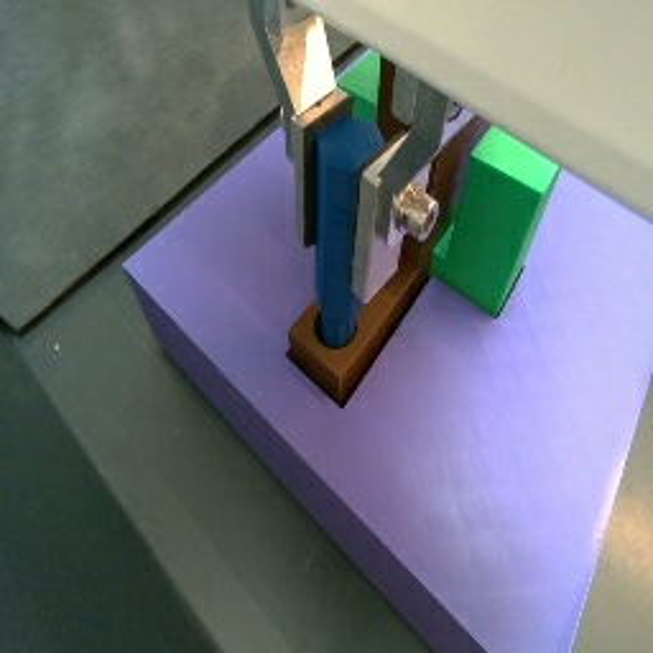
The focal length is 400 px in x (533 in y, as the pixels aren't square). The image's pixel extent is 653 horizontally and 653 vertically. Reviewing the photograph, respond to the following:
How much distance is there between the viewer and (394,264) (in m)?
0.15

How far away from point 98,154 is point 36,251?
6.6cm

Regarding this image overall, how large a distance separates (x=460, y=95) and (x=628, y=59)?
0.94 inches

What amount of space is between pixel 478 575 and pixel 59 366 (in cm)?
25.1

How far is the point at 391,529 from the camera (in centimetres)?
14.7

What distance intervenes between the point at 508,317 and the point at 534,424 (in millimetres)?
43

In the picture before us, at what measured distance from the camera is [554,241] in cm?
21.2

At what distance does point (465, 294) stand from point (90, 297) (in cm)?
24.6

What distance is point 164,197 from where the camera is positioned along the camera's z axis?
310 millimetres

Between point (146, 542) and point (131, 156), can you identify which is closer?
point (146, 542)

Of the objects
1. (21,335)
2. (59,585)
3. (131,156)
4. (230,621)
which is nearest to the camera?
(59,585)

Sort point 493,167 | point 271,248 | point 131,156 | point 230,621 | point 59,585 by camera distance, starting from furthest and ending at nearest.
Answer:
1. point 131,156
2. point 271,248
3. point 230,621
4. point 493,167
5. point 59,585

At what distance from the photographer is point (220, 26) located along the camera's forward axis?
1.104ft

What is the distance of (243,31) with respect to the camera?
0.35 metres

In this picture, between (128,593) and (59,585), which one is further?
(128,593)

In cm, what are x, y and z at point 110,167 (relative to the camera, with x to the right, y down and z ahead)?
(-15.1, -8.9, 28.9)

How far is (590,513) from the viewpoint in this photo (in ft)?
0.48

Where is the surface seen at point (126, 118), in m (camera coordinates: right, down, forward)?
(-0.143, -0.118, 0.295)

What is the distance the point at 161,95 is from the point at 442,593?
0.32 meters

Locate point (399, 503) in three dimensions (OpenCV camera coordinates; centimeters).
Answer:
(3.0, 5.0, 15.1)

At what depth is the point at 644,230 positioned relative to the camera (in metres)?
0.21

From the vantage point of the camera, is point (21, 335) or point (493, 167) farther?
point (21, 335)

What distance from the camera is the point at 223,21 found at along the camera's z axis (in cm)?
33.8
